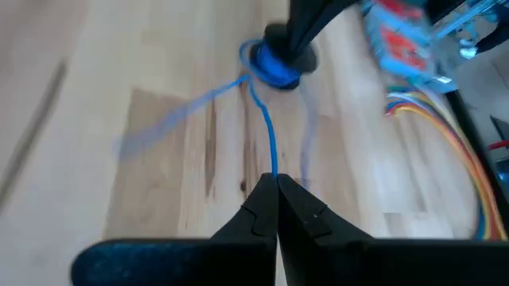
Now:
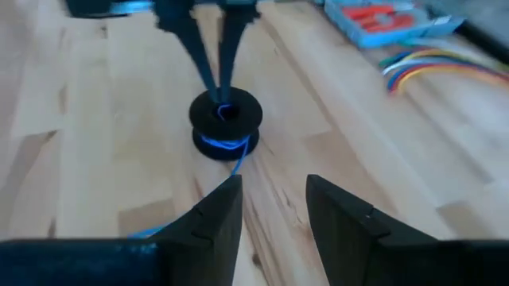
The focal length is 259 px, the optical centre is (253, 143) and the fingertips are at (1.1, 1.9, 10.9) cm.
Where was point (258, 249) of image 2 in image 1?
[247, 177]
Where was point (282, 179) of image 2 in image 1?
[285, 134]
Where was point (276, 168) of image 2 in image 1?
[283, 122]
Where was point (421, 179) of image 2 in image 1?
[383, 188]
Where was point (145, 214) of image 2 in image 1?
[159, 104]
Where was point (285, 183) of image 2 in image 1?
[286, 139]
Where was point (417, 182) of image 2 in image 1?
[379, 189]
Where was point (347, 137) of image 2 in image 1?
[344, 130]
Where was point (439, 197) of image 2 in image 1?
[389, 206]
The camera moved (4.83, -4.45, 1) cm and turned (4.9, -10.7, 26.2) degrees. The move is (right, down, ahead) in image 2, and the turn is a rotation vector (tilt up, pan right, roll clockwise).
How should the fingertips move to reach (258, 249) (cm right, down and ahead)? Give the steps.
In image 1: (247, 177)
Lens distortion: small
With the camera's turn undone = (247, 177) rotated by (-4.9, 10.7, -26.2) degrees = (316, 188)
Shift in y = 188 − 249 = -61 px
Pixels from centre = 188 − 143 = 45 px
Depth = (focal length × move down − pixels from centre × move ahead) ÷ shift = (259 × (-4.45) − 45 × 1) ÷ (-61) = (-1152.55 − 45) ÷ (-61) = -1197.55 ÷ (-61) = 19.6 cm
Right of the camera = (x − centre x) × depth ÷ focal length = (258 − 253) × 19.6 ÷ 259 = 0.4 cm
Down from the camera = (y − centre y) × depth ÷ focal length = (249 − 143) × 19.6 ÷ 259 = 8.0 cm
Offset = (right, down, depth) − fingertips = (0.4, 8.0, 19.6) − (1.1, 1.9, 10.9) = (-0.7, 6.1, 8.7) cm
If I closed now, would that point be between the fingertips? no
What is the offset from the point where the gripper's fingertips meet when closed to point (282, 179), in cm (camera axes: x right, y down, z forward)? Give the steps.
In image 1: (285, 134)
Lens distortion: small
With the camera's turn undone = (285, 134) rotated by (-4.9, 10.7, -26.2) degrees = (331, 131)
Shift in x = 331 − 282 = 49 px
Pixels from centre = 331 − 253 = 78 px
Depth = (focal length × move right − pixels from centre × move ahead) ÷ shift = (259 × 4.83 − 78 × 1) ÷ 49 = (1250.97 − 78) ÷ 49 = 1172.97 ÷ 49 = 23.9 cm
Right of the camera = (x − centre x) × depth ÷ focal length = (282 − 253) × 23.9 ÷ 259 = 2.7 cm
Down from the camera = (y − centre y) × depth ÷ focal length = (179 − 143) × 23.9 ÷ 259 = 3.3 cm
Offset = (right, down, depth) − fingertips = (2.7, 3.3, 23.9) − (1.1, 1.9, 10.9) = (1.6, 1.4, 13.0) cm
If I closed now, would that point be between the fingertips? no
